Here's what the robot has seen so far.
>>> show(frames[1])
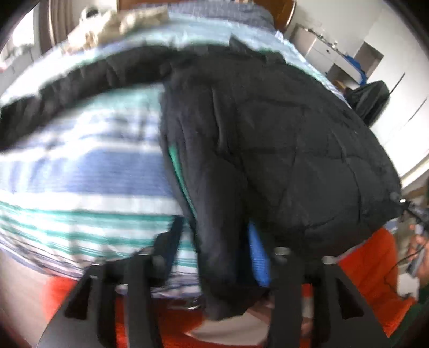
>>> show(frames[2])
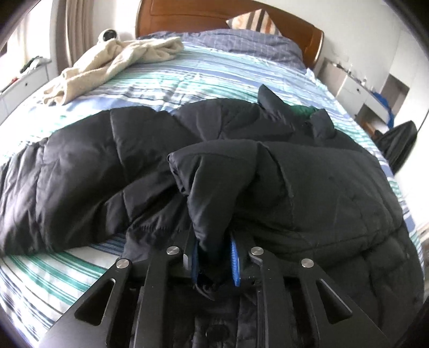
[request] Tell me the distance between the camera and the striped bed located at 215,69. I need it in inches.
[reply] Approx. 18.9 inches
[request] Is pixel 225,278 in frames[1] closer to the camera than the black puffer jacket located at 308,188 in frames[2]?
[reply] Yes
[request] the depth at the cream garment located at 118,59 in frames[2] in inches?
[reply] Approx. 13.1 inches
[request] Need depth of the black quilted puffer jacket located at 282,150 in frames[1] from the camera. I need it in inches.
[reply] Approx. 7.0 inches
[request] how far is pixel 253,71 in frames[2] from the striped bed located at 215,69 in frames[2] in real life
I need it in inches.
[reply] Approx. 8.8 inches
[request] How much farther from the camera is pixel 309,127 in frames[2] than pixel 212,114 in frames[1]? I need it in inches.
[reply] 4.0 inches
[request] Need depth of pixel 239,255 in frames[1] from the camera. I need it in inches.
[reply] Approx. 3.9 inches
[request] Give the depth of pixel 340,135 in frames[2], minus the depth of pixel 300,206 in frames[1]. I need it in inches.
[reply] 6.1 inches
